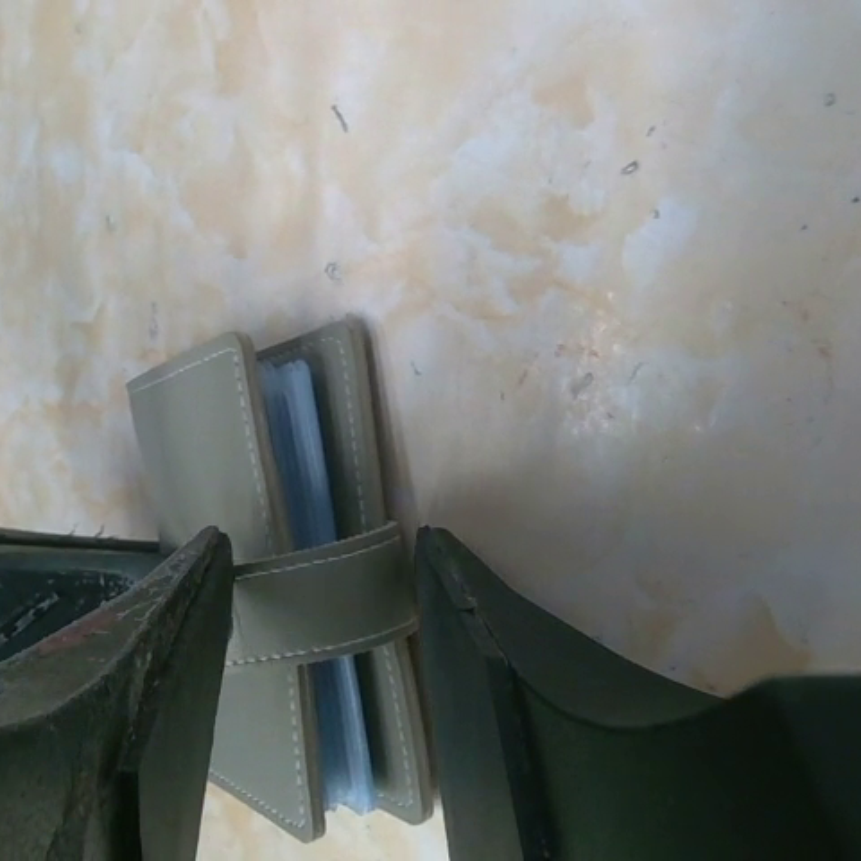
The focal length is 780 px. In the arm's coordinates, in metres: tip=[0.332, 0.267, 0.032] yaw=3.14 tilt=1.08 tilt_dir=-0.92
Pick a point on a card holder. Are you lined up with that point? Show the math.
Card holder: at (323, 601)
Going straight down, the gripper lands at: (328, 542)
Gap right in the picture ≈ 0.004 m
Gap up in the picture ≈ -0.010 m
Picture right, in the arm's axes = (cos(yaw), sin(yaw)) = (cos(3.14), sin(3.14)) = (-1.000, 0.002)
Picture up, in the arm's axes = (-sin(yaw), cos(yaw)) = (-0.002, -1.000)
Move = gap right * picture right + gap up * picture up = 0.004 * (-1.000, 0.002) + (-0.010) * (-0.002, -1.000) = (-0.004, 0.010) m
Target = tip + move = (0.332, 0.267) + (-0.004, 0.010) = (0.328, 0.277) m
Distance to move = sqrt((-0.004)^2 + 0.010^2) = 0.011 m
Lined up (within 0.02 m)? 0.011 < 0.02, so yes
